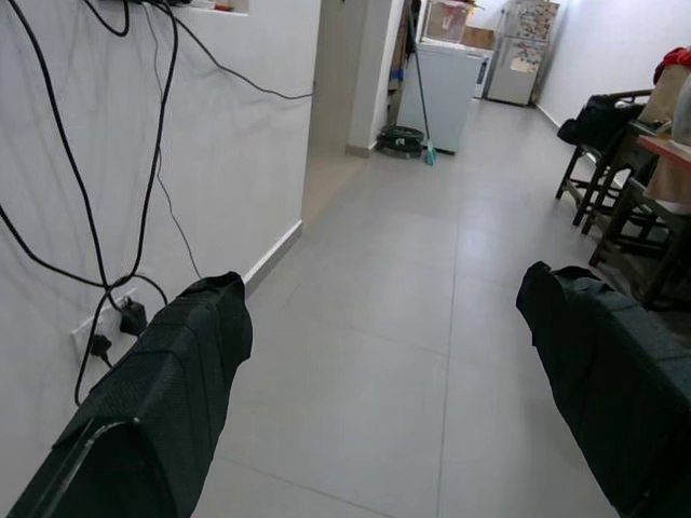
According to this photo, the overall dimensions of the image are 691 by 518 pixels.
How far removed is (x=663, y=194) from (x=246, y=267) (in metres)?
1.219

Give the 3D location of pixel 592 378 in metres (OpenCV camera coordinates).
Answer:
(0.044, 0.022, 0.078)

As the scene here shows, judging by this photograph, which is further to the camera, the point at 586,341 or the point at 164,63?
the point at 164,63

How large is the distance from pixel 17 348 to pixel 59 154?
0.905ft

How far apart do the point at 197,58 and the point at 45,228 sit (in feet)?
1.379

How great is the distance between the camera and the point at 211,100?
90.9 centimetres

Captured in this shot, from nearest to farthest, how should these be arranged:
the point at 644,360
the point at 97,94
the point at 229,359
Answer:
the point at 644,360 < the point at 229,359 < the point at 97,94

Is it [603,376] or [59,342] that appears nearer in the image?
[603,376]

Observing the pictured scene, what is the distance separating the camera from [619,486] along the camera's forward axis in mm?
73

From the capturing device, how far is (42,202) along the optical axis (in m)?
0.585

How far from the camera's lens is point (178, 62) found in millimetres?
776

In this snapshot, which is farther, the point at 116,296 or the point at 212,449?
the point at 116,296

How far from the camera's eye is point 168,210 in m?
0.871

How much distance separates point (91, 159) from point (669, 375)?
733mm

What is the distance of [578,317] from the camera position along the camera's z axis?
8.3 cm

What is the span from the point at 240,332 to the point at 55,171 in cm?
62.7

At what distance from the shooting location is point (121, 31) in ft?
2.086

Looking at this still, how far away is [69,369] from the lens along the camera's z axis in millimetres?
725

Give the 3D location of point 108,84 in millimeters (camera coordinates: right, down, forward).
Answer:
(-342, -248, 642)

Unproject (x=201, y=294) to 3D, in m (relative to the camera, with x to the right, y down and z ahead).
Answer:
(-0.030, 0.008, 0.094)

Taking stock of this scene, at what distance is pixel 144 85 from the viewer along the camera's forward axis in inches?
27.94

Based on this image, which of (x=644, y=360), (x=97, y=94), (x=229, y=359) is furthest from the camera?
(x=97, y=94)

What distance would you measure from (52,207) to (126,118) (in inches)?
7.30
